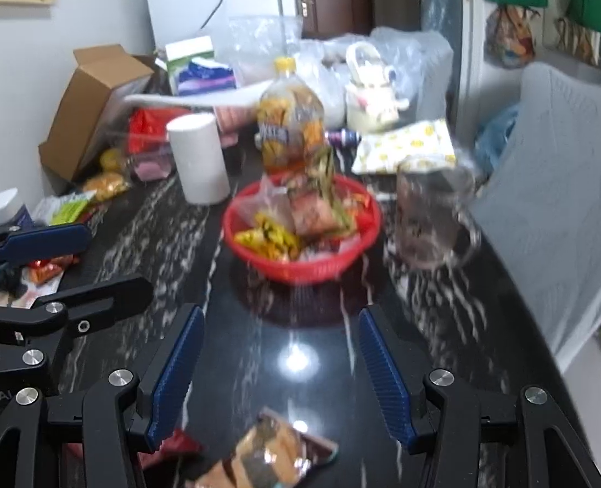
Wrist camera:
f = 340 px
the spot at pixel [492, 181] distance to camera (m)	0.645
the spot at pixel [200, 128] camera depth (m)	0.435
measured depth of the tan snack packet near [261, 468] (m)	0.207
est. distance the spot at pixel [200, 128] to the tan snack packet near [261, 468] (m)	0.412
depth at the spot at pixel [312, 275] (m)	0.347
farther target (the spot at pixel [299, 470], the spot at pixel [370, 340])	spot at pixel [299, 470]
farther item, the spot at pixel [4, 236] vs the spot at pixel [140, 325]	spot at pixel [140, 325]
